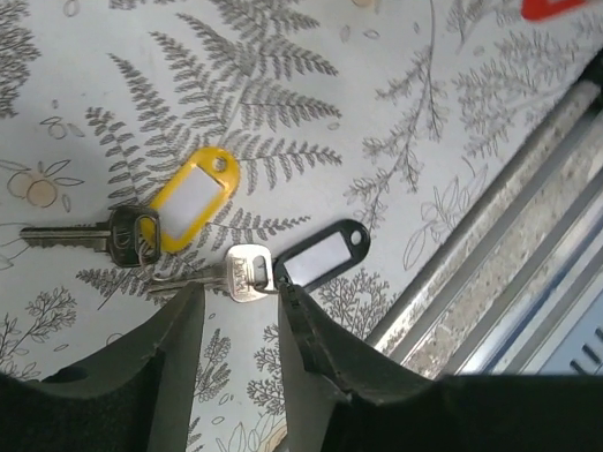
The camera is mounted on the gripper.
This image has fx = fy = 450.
Q1. Relative to the key at (117, 236), does the gripper go away from or toward it when sliding slightly left in the camera's view?
A1. toward

Q2. Suppose the key at (117, 236) gets flicked horizontally so it leaves the picture as soon as possible. Does it go left or right?
A2. left

